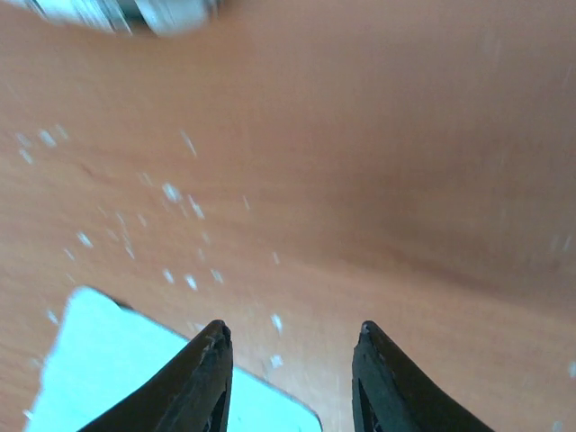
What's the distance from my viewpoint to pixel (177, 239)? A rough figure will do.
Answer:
Estimated at 17 cm.
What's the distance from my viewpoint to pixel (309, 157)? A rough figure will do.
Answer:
Estimated at 16 cm.
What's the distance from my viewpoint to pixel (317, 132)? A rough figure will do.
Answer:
Estimated at 16 cm.
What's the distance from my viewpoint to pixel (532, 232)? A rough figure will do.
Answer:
Estimated at 14 cm.
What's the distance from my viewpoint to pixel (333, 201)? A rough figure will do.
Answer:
Estimated at 15 cm.
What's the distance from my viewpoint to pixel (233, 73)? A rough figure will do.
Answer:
Estimated at 17 cm.
